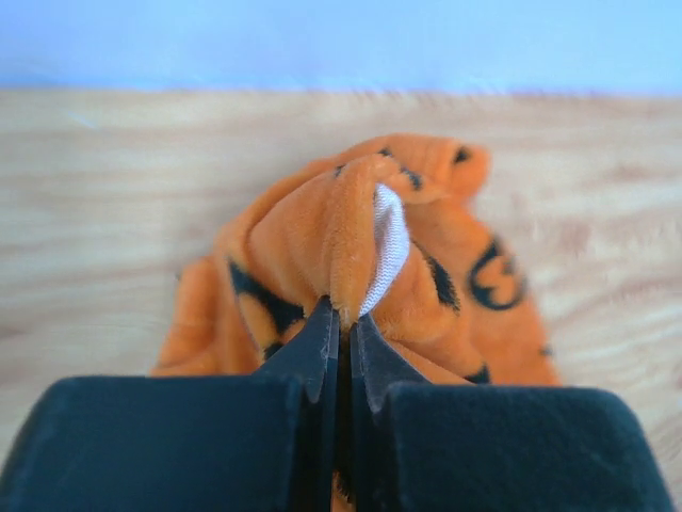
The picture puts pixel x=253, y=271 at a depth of 165 millimeters.
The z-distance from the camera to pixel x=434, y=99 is 330 millimeters.
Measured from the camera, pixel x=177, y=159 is 249 millimeters away.
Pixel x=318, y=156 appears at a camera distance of 282 millimeters.
